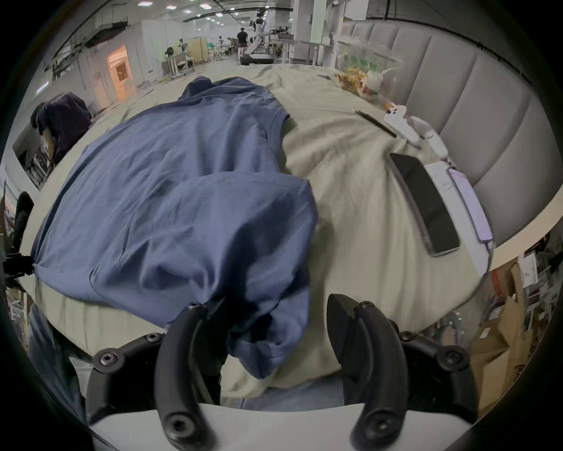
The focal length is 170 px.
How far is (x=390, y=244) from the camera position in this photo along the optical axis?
0.142 m

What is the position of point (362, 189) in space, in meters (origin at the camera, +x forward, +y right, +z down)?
(0.174, 0.093, -0.041)

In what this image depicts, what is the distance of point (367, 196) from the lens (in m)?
0.170

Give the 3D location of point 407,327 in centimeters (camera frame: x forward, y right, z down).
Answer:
(10.2, 11.3, 9.1)

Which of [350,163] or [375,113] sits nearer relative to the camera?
[350,163]

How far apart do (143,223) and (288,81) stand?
0.535 m

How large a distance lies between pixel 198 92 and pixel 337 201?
41.3 cm

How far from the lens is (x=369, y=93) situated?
323 mm

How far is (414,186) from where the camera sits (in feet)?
0.590

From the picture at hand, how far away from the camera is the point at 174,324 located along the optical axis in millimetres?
60

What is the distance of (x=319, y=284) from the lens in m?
0.124

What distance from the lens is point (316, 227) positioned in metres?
0.148

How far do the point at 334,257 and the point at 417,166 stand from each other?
0.734ft

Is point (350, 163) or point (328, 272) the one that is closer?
point (328, 272)

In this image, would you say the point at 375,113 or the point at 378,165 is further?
the point at 375,113

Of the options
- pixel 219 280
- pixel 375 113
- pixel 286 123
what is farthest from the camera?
pixel 375 113

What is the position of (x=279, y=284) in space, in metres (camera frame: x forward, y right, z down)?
(0.106, -0.001, 0.039)

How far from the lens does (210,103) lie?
11.32 inches

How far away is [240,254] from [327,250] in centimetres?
7.3

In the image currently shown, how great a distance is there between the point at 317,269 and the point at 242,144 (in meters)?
0.169

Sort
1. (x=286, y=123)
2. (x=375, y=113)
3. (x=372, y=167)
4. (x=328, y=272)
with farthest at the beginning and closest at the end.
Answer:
(x=375, y=113) → (x=286, y=123) → (x=372, y=167) → (x=328, y=272)

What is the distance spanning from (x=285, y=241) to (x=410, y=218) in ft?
0.515

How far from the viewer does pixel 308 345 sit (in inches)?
3.99
